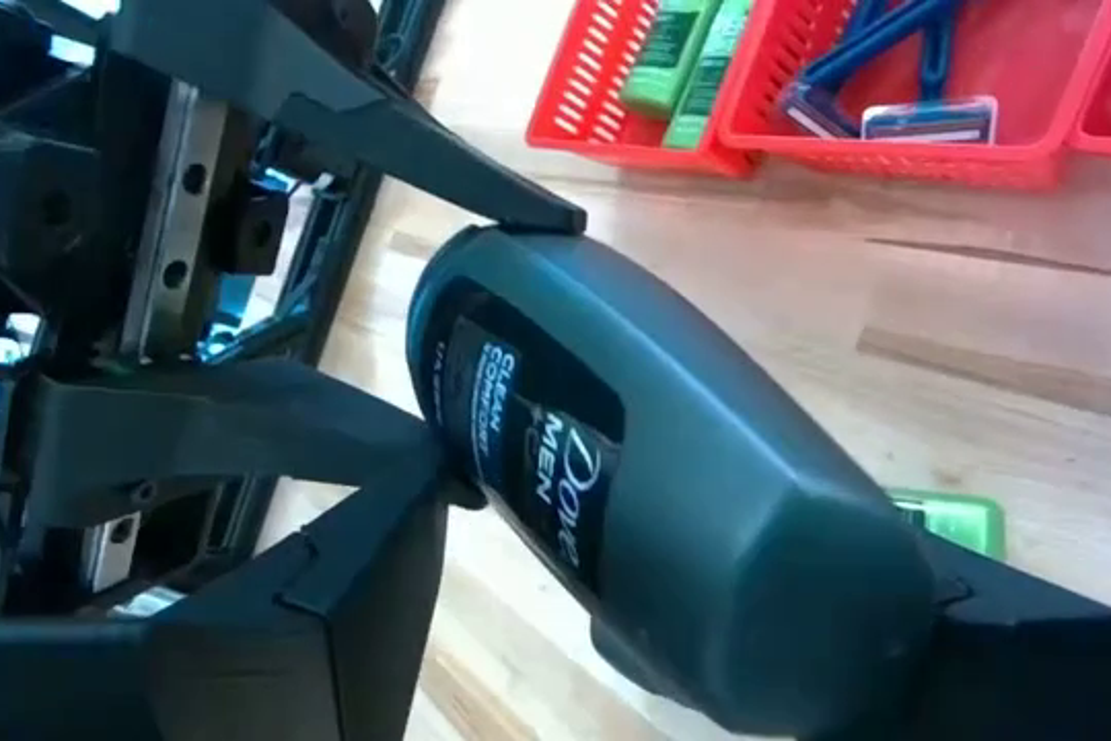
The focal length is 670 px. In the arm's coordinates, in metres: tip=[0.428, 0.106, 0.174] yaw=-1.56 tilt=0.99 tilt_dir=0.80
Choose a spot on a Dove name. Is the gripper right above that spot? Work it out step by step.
Dove name: at (780, 556)
Going straight down, the gripper lands at: (946, 520)
Error right in the image ≈ 0.045 m (as if seen from straight overhead; perspective puts the point's pixel left of the landing spot)
Error up in the image ≈ -0.011 m
Image right, in the arm's axes = (cos(yaw), sin(yaw)) = (cos(-1.56), sin(-1.56)) = (0.011, -1.000)
Image up, in the arm's axes = (-sin(yaw), cos(yaw)) = (1.000, 0.011)
Move = error right × image right + error up × image up = 0.045 × (0.011, -1.000) + (-0.011) × (1.000, 0.011) = (-0.011, -0.045) m
Goal = tip + move = (0.428, 0.106) + (-0.011, -0.045) = (0.417, 0.061) m
Distance to move = √((-0.011)² + (-0.045)²) = 0.046 m
Lined up (within 0.02 m)? 0.046 ≥ 0.02, so no
